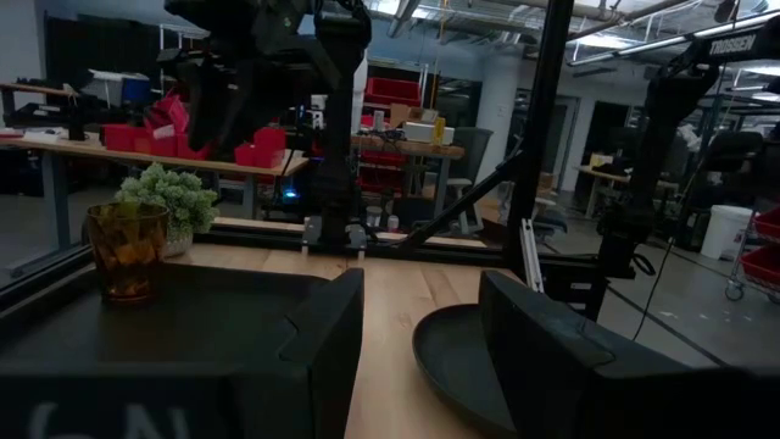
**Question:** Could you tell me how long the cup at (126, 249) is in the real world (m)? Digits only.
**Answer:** 0.14

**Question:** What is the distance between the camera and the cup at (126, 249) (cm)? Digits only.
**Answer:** 49

